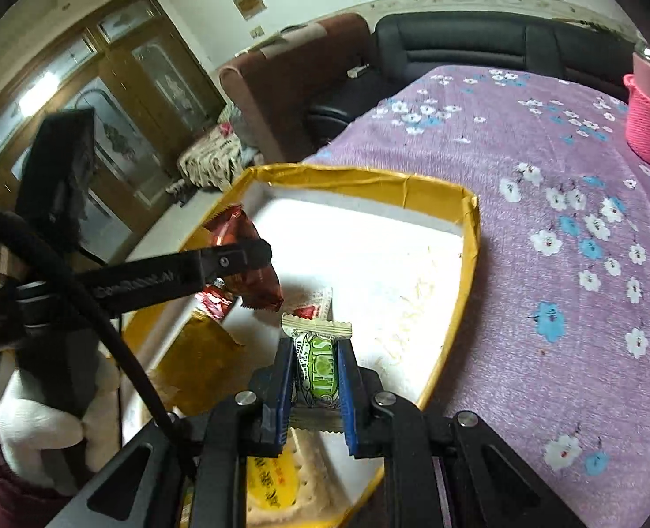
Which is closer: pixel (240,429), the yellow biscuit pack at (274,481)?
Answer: pixel (240,429)
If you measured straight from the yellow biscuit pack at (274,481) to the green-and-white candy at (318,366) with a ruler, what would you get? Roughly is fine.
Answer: 8 cm
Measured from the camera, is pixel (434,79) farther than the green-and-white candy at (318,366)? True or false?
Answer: true
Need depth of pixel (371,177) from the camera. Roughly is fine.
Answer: 20 cm
